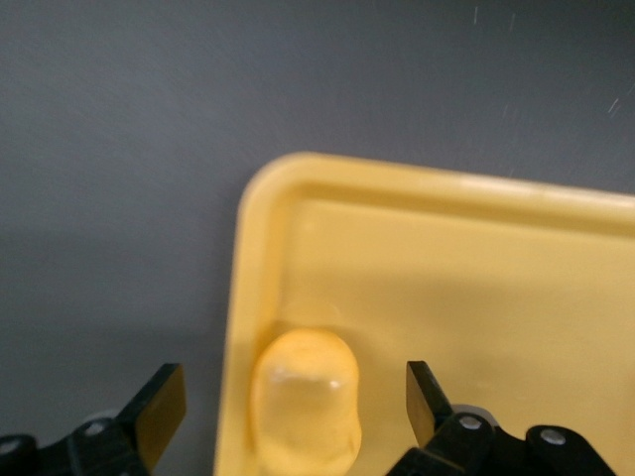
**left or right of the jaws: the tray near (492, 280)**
Right for the tray.

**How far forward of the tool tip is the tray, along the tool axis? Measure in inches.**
Around 3.3 in to go.

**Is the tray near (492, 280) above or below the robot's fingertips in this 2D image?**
The tray near (492, 280) appears above the robot's fingertips in the 2D image.

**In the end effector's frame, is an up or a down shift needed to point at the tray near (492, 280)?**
It's up in the gripper's frame.

